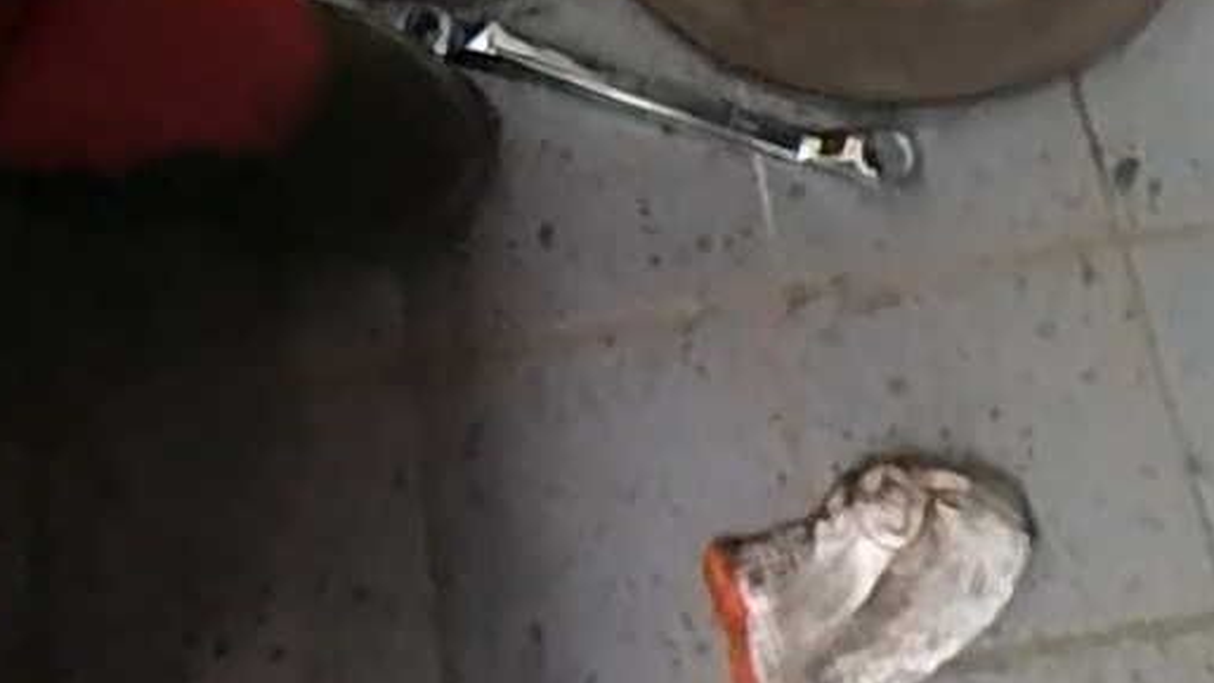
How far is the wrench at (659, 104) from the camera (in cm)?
73.6
